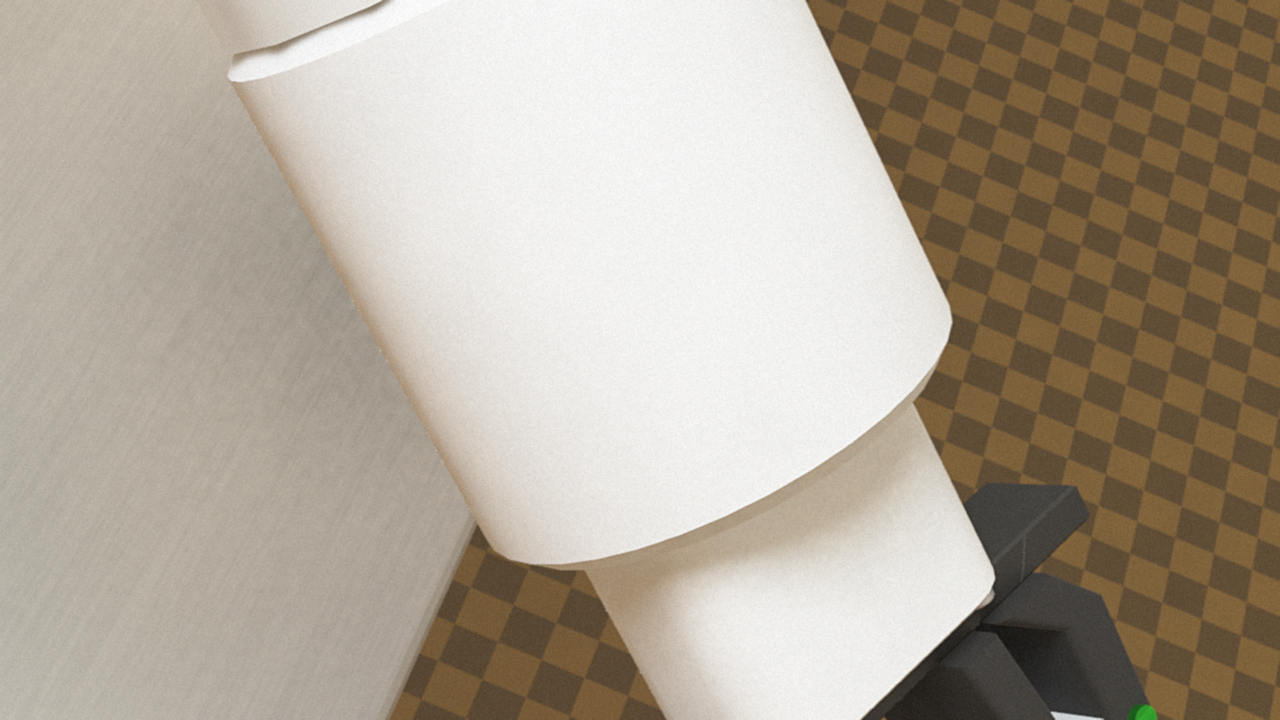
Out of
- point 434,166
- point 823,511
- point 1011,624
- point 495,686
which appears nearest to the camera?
point 434,166

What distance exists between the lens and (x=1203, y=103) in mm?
2046

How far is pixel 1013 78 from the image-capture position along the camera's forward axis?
2004 millimetres

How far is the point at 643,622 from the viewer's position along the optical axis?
0.30m

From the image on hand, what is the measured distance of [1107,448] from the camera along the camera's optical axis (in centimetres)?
178.4

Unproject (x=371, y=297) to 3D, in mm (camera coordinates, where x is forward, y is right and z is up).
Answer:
(285, -32, 8)

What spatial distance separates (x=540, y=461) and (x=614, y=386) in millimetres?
15

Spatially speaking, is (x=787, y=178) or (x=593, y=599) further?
(x=593, y=599)

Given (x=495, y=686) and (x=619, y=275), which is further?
(x=495, y=686)

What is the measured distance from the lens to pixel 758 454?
27.7cm

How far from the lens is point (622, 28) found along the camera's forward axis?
0.864ft

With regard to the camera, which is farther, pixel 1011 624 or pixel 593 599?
pixel 593 599

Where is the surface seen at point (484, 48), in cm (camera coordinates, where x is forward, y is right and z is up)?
(26.0, -1.7, 3.4)

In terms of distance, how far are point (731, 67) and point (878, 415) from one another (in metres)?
0.05

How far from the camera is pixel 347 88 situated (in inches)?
10.47

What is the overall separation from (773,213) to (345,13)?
2.13 inches

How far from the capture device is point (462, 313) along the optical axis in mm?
275

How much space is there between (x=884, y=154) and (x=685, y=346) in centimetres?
165.8

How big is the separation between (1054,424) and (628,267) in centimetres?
154.9

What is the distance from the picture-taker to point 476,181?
26.6 centimetres

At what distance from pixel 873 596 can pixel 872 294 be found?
0.147 ft

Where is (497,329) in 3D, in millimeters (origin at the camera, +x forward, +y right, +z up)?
(274, -17, 4)

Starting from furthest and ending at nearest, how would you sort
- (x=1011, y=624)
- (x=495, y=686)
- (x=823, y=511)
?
1. (x=495, y=686)
2. (x=1011, y=624)
3. (x=823, y=511)
